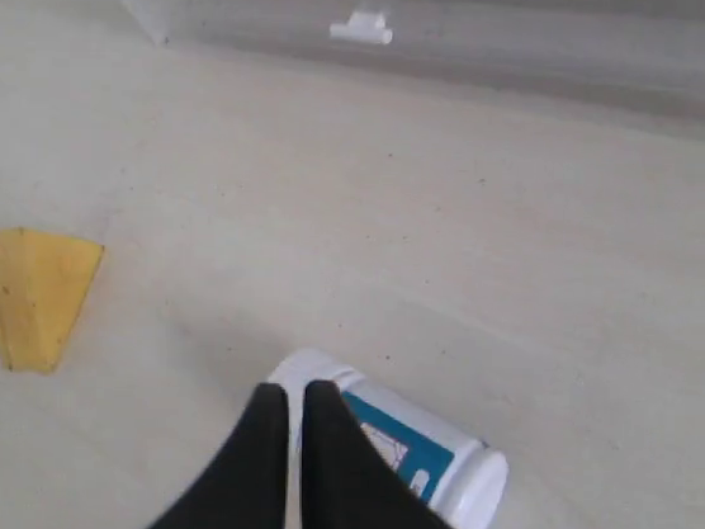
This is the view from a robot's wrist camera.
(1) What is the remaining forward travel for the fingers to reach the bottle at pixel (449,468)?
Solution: Approximately 32 mm.
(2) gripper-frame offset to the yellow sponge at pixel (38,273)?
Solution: Move the gripper 116 mm to the left, 35 mm down and 168 mm forward.
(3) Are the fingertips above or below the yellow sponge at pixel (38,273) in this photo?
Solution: In the photo, the fingertips are below the yellow sponge at pixel (38,273).
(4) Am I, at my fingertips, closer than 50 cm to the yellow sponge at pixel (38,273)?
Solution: Yes.
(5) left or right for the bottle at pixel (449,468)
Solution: The answer is right.
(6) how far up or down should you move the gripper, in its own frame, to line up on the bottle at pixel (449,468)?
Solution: The up/down move of the end effector in its own frame that lines it up with the bottle at pixel (449,468) is 36 mm down.
